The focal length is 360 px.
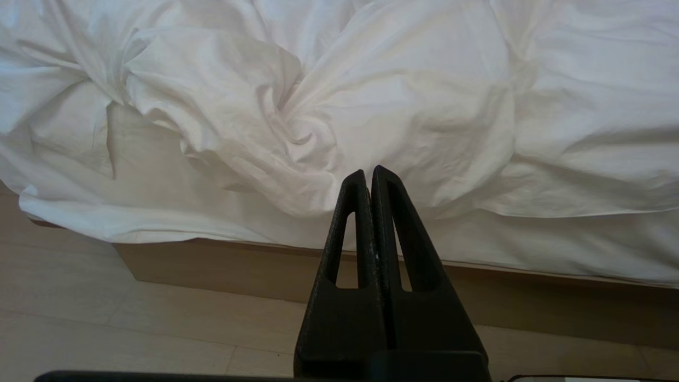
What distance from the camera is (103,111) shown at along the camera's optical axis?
20.99 inches

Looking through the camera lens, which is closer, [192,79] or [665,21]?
[192,79]

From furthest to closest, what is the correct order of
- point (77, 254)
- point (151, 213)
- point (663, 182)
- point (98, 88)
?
point (77, 254) > point (151, 213) > point (98, 88) > point (663, 182)

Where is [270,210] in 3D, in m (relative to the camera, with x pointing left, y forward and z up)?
(0.107, 0.561, -0.030)

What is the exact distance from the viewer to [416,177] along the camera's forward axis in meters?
0.379

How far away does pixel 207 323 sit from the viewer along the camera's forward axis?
0.855m

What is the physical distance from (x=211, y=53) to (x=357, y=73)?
0.514ft

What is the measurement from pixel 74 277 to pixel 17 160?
0.468 meters

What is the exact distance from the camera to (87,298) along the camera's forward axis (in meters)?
0.915

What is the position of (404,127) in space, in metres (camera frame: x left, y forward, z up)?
(-0.069, 0.379, 0.067)

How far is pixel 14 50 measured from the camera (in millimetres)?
505

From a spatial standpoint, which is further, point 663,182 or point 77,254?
point 77,254

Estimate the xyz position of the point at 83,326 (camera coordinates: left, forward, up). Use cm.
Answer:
(63.3, 86.6, -33.6)

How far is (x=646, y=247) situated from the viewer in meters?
0.457

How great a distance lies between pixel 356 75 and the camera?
40.4 cm

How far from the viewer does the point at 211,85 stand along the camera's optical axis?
33.0 cm

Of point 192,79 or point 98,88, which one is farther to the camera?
point 98,88

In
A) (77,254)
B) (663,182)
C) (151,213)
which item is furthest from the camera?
(77,254)

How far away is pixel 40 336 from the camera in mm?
856

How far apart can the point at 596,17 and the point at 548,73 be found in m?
0.115

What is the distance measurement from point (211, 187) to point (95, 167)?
0.698 feet

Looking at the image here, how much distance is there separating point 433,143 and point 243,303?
27.21 inches

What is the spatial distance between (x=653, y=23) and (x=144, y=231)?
81.1cm
